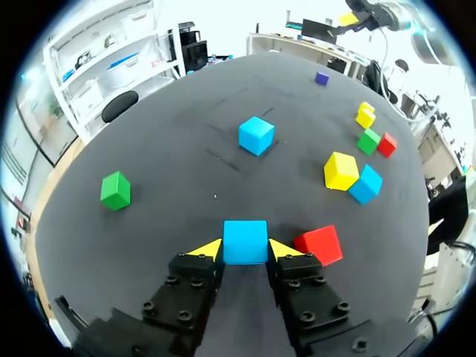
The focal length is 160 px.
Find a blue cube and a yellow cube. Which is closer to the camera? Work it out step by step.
Blue cube: at (256, 132), depth ≈ 16.7 cm
Yellow cube: at (341, 170), depth ≈ 14.0 cm
Comparison: 14.0 < 16.7
Answer: yellow cube
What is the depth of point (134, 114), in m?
0.253
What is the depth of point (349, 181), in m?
0.144
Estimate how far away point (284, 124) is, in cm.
22.2
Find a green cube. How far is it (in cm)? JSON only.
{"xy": [116, 186], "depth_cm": 12.9}
